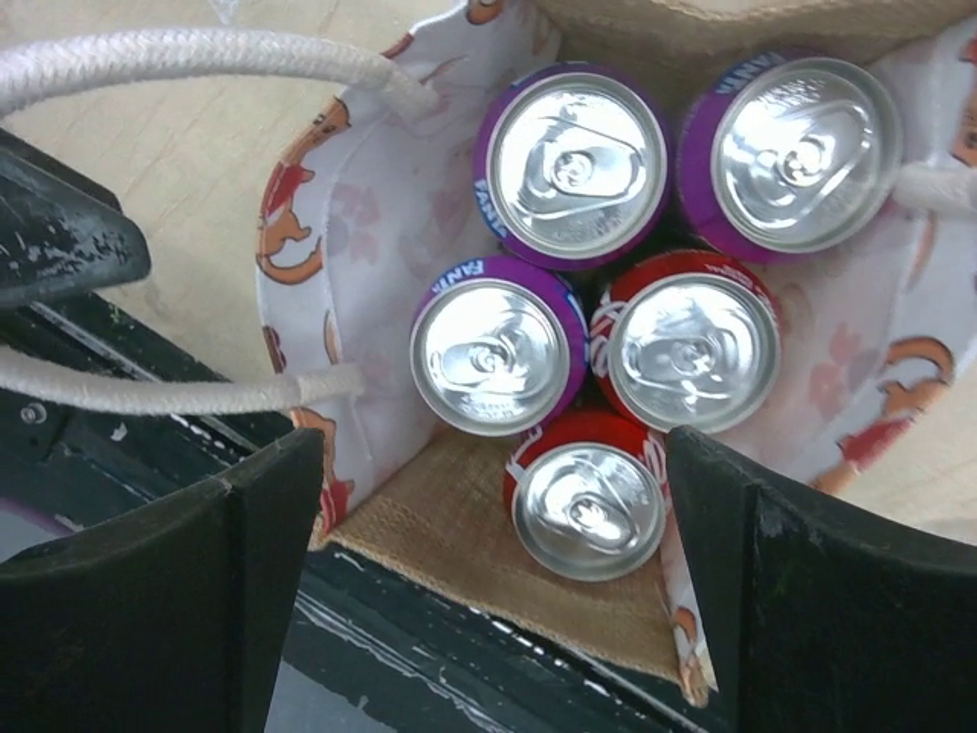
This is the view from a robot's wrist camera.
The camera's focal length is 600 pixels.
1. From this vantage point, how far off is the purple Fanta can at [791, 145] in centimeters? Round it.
Roughly 17 cm.
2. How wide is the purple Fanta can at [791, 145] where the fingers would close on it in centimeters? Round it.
Roughly 6 cm.
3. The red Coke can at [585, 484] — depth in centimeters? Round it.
Roughly 21 cm.
